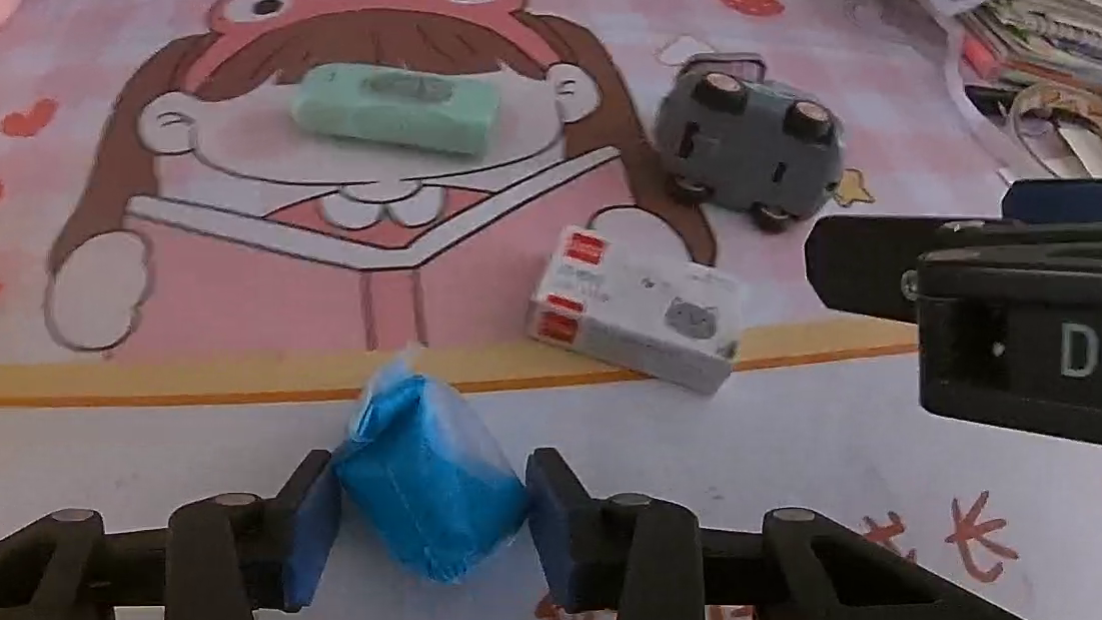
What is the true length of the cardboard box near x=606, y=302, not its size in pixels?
5.3cm
